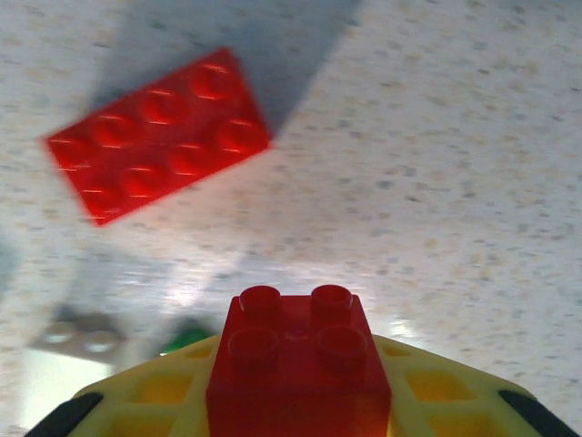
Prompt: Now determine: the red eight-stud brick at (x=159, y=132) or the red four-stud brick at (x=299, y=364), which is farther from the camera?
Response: The red eight-stud brick is further.

